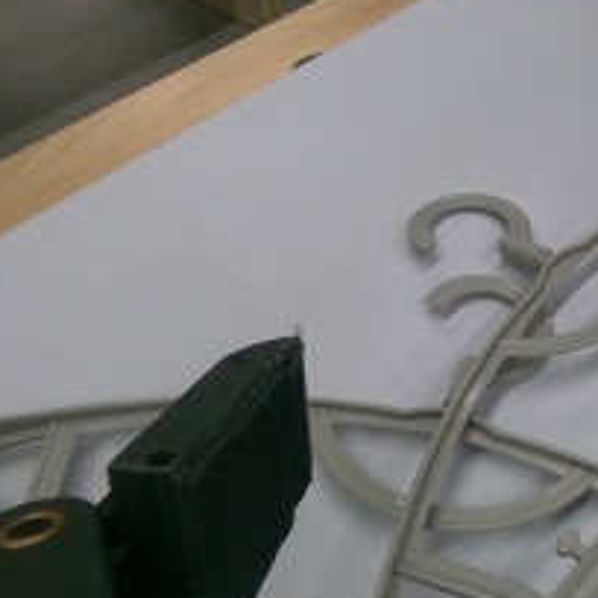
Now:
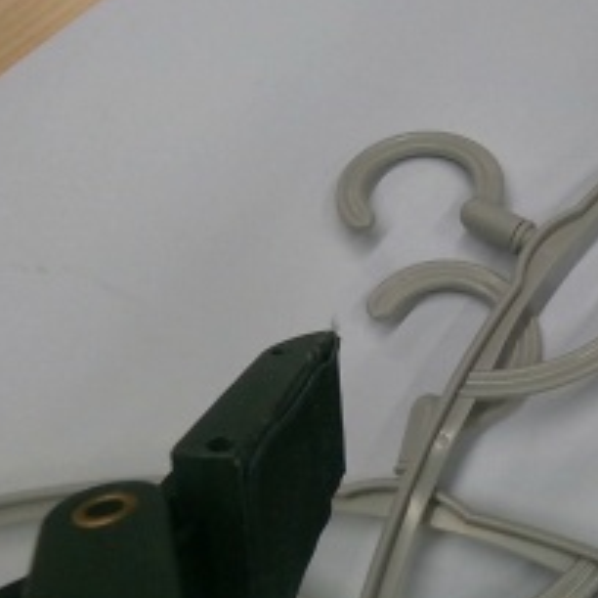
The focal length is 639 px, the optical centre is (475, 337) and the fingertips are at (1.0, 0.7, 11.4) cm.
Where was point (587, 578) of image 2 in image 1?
[582, 479]
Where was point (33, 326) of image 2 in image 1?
[177, 301]
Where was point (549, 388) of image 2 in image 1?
[564, 351]
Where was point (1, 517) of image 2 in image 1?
[139, 418]
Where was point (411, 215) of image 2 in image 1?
[462, 247]
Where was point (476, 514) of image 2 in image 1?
[503, 433]
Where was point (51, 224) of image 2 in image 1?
[196, 237]
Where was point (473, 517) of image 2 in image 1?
[500, 435]
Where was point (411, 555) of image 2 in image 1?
[451, 459]
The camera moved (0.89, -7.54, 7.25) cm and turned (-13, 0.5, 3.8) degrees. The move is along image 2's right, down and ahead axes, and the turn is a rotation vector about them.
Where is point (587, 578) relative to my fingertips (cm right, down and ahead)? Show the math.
Match in image 1: (582, 479)
Lens distortion: small
Without the rotation = (582, 479) rotated by (13, -0.5, -3.8) degrees = (578, 325)
Parallax in y = 325 - 578 = -253 px
Pixels from centre = 325 - 337 = -12 px
Depth = (focal length · move down - pixels from centre · move ahead) / parallax = (639 · (-7.54) - (-12) · 7.25) / (-253) = (-4818.06 - (-87)) / (-253) = -4731.06 / (-253) = 18.7 cm
Right of the camera = (x - centre x) · depth / focal length = (587 - 475) · 18.7 / 639 = 3.3 cm
Down from the camera = (y - centre y) · depth / focal length = (578 - 337) · 18.7 / 639 = 7.1 cm
From the fingertips = (right, down, depth) - fingertips = (3.3, 7.1, 18.7) - (1.0, 0.7, 11.4) = (2.3, 6.4, 7.3) cm
Between the fingers? no
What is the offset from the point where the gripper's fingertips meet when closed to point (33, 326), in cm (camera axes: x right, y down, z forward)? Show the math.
Match in image 1: (177, 301)
Lens distortion: small
Without the rotation = (177, 301) rotated by (13, -0.5, -3.8) degrees = (152, 172)
Parallax in y = 172 - 326 = -154 px
Pixels from centre = 172 - 337 = -165 px
Depth = (focal length · move down - pixels from centre · move ahead) / parallax = (639 · (-7.54) - (-165) · 7.25) / (-154) = (-4818.06 - (-1196.25)) / (-154) = -3621.81 / (-154) = 23.5 cm
Right of the camera ≈ -16.5 cm
Down from the camera ≈ -0.4 cm
From the fingertips = (right, down, depth) - fingertips = (-16.5, -0.4, 23.5) - (1.0, 0.7, 11.4) = (-17.5, -1.1, 12.1) cm
Between the fingers? no
